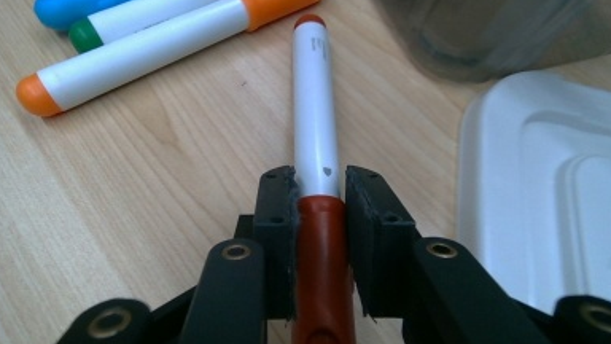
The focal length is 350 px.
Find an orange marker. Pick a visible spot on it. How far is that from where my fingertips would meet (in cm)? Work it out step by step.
Where the fingertips would meet: pixel (317, 190), depth ≈ 11.2 cm
Orange marker: pixel (81, 78), depth ≈ 12.1 cm
Ahead = object depth − fingertip depth = 12.1 − 11.2 = 0.9 cm
Right of the fingertips ≈ -8.2 cm
Down from the fingertips ≈ -3.9 cm
Distance = √(ahead² + right² + down²) = √(0.9² + (-8.2)² + (-3.9)²) = 9.1 cm
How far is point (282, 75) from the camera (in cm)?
14.8
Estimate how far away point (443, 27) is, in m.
0.135
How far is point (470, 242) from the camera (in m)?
0.119
